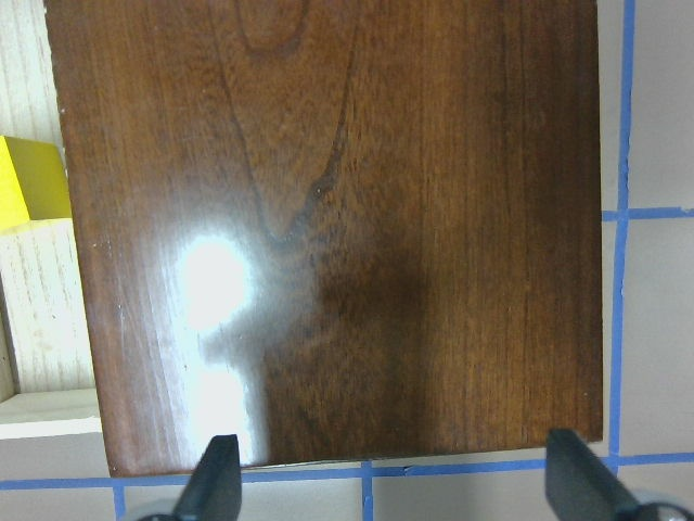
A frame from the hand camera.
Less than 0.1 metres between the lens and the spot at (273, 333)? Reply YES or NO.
NO.

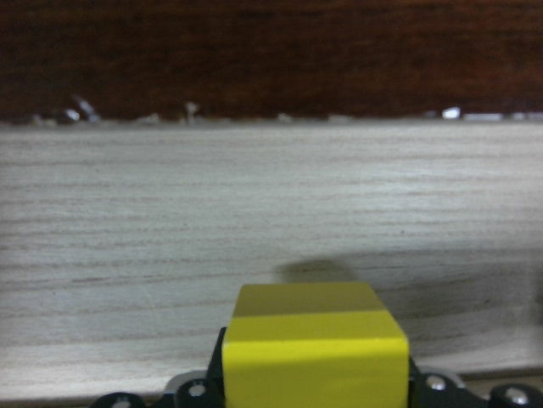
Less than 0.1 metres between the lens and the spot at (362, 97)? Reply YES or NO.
YES.

